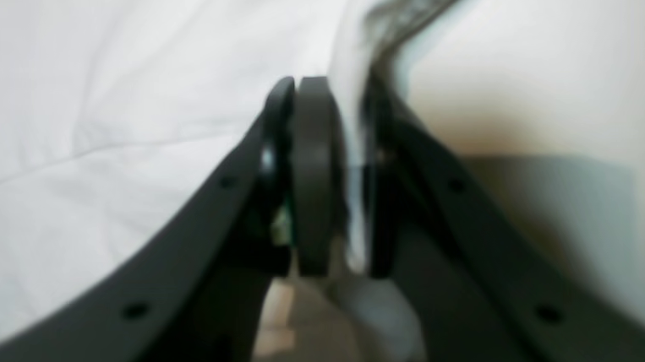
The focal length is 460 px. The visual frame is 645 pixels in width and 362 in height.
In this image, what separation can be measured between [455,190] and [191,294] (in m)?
0.047

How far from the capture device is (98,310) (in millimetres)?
59

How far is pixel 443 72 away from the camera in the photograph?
0.412 ft

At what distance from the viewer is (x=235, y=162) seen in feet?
0.292

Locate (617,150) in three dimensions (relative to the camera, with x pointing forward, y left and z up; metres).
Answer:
(0.118, -0.077, 0.008)

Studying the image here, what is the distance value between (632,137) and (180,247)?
11.3cm

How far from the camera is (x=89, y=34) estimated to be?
0.547 ft

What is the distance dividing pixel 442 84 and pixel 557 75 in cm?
3.0

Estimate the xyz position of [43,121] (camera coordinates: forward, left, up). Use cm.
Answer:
(17.6, 10.4, 2.3)

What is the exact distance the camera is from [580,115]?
4.68 inches

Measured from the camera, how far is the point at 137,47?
0.160 meters

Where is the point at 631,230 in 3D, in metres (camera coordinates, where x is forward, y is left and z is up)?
(0.121, -0.082, -0.013)

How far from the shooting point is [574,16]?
0.115m

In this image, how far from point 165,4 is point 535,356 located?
15.1 cm

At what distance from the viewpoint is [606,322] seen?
0.057 m

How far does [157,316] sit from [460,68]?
100mm

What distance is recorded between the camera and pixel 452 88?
0.415ft
